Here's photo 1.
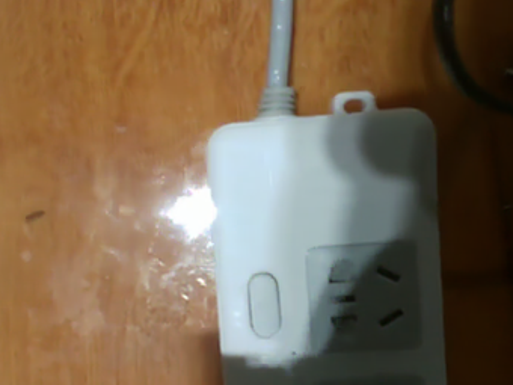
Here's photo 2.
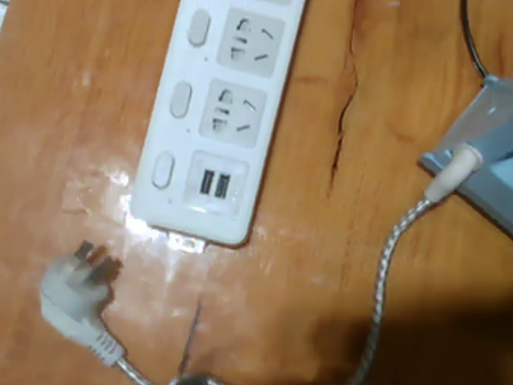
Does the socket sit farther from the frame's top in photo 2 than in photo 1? no
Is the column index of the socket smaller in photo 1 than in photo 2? no
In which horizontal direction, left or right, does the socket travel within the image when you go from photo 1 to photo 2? left
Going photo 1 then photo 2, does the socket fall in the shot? no
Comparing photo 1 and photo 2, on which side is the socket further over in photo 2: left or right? left
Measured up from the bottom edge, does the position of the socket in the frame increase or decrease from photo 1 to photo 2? increase
